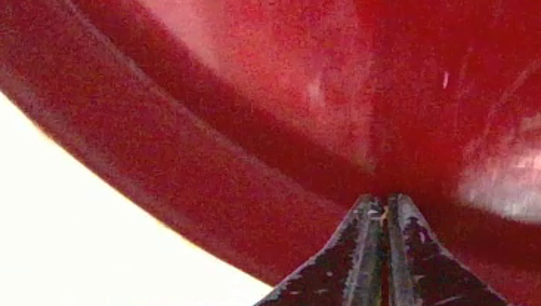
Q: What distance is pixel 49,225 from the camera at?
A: 22.0 cm
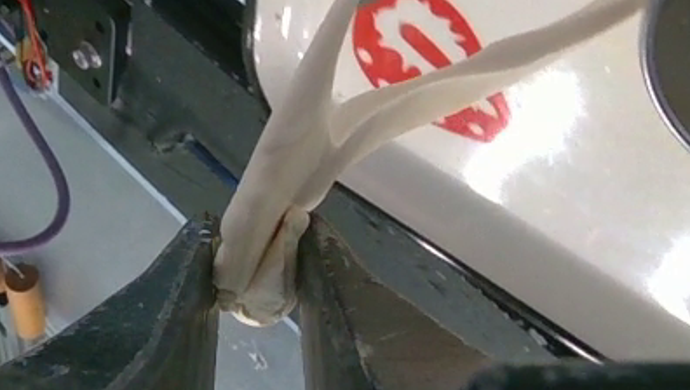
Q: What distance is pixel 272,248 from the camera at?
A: 13.3 cm
